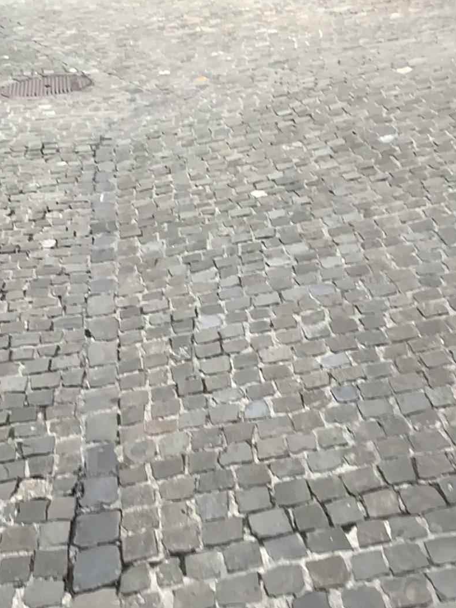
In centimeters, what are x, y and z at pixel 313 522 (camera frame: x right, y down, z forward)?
(21, 54, 228)

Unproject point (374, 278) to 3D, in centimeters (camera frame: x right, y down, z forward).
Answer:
(54, -9, 343)

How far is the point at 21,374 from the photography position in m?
3.16

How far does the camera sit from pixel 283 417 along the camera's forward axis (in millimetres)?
2718

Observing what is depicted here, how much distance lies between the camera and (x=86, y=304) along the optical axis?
359 centimetres

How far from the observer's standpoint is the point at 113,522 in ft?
7.84

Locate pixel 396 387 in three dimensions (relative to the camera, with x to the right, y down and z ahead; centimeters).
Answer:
(51, 25, 278)

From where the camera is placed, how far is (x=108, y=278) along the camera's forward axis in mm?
3775

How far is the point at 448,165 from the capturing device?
4.36 m

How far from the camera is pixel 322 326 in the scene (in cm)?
317

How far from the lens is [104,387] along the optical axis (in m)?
3.02

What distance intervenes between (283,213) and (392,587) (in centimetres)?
231

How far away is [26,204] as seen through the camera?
15.6 feet
